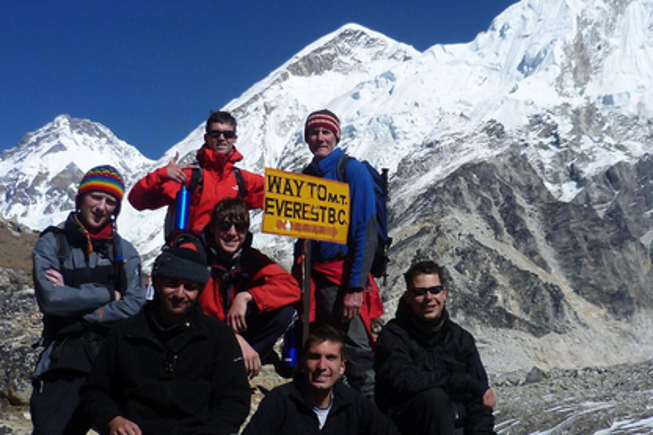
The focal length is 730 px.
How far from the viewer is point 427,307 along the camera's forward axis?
5095mm

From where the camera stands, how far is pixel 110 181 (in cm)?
511

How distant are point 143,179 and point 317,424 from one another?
2.57 metres

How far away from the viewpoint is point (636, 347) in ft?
235

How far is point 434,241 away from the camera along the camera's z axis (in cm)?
6974

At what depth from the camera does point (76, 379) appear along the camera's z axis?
487cm

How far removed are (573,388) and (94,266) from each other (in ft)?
82.8

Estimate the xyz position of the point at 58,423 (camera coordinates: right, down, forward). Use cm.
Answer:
(-174, 134, 476)

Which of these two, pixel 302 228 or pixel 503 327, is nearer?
pixel 302 228

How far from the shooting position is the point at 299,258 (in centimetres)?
683

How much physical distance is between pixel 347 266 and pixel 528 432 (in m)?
16.3

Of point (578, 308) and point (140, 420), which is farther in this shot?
point (578, 308)

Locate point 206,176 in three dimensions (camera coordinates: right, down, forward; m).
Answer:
(-0.97, -0.33, 5.94)

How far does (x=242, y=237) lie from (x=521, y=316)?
208 feet

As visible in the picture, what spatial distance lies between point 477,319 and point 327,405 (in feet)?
198

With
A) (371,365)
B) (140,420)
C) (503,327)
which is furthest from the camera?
(503,327)

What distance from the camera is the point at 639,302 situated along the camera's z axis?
77761mm

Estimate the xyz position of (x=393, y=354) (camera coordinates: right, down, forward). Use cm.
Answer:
(47, 95, 505)

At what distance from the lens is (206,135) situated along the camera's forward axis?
19.6 feet

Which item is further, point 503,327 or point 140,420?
point 503,327

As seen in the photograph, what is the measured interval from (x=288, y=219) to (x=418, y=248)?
64219 millimetres

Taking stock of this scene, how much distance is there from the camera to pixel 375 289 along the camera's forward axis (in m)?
6.15

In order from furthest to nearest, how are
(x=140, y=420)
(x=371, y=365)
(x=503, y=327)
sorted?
(x=503, y=327) → (x=371, y=365) → (x=140, y=420)
